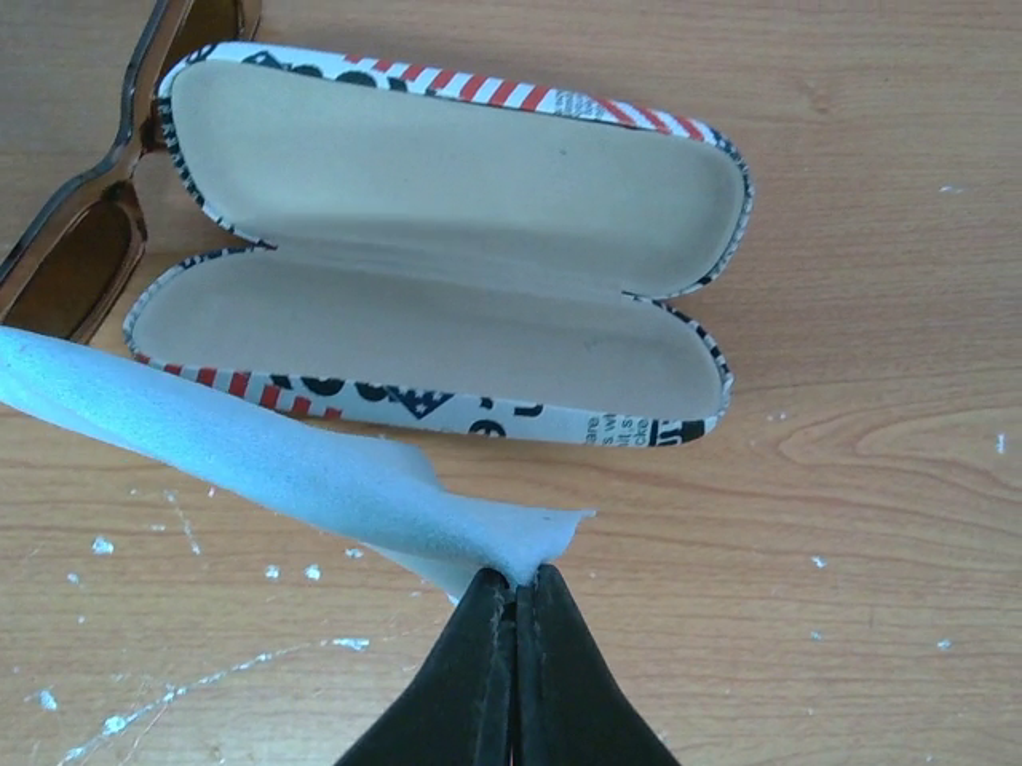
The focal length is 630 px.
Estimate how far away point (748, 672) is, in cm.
19.5
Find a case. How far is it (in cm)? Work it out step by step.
Position in the image: (470, 251)
Endpoints: (210, 218), (695, 290)
Apparent size = √((695 - 210)² + (290 - 218)²) = 490 px
Actual size ≈ 15.1 cm
Depth = focal length × actual size / apparent size = 630 × 15.1 / 490 = 19.4 cm
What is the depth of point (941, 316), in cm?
21.1
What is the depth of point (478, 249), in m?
0.192
